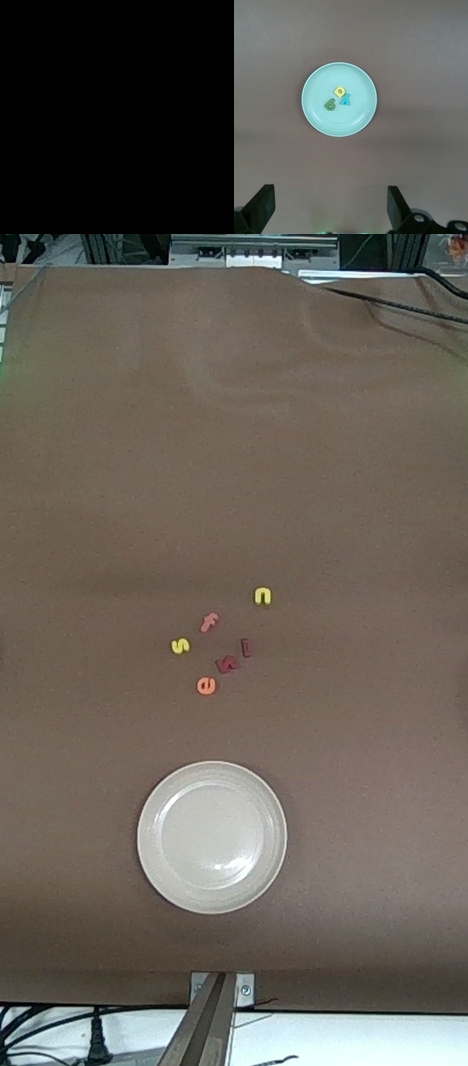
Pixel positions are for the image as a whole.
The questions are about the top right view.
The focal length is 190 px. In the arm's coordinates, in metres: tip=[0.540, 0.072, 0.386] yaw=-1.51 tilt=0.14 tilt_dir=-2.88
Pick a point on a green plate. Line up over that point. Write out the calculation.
Green plate: pixel (317, 99)
Where the gripper would land: (336, 106)
Error right in the picture ≈ -0.050 m
Error up in the picture ≈ 0.021 m
Picture right, in the arm's axes = (cos(yaw), sin(yaw)) = (cos(-1.51), sin(-1.51)) = (0.061, -0.998)
Picture up, in the arm's axes = (-sin(yaw), cos(yaw)) = (0.998, 0.061)
Move = error right × picture right + error up × picture up = -0.050 × (0.061, -0.998) + 0.021 × (0.998, 0.061) = (0.018, 0.051) m
Goal = tip + move = (0.540, 0.072) + (0.018, 0.051) = (0.558, 0.123) m
Length of the move = √(0.018² + 0.051²) = 0.054 m
Lined up before the move (within 0.02 m)? 0.054 ≥ 0.02, so no
